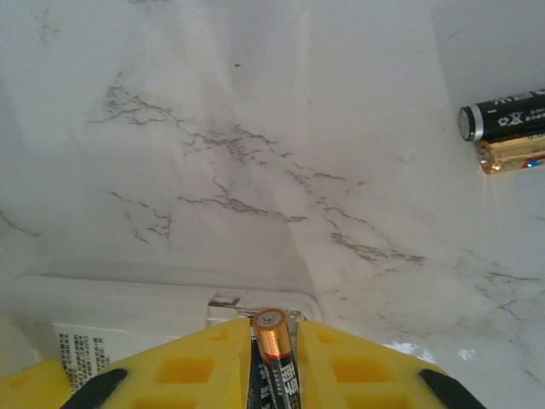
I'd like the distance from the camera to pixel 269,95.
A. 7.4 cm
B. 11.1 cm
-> B
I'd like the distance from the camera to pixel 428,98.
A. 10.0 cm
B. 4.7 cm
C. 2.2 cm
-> A
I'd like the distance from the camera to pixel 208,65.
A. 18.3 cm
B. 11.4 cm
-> B
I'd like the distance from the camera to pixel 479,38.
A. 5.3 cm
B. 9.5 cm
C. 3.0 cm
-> B
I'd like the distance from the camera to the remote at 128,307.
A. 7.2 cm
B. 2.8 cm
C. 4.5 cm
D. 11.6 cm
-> D
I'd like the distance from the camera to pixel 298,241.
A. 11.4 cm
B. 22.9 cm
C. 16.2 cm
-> A
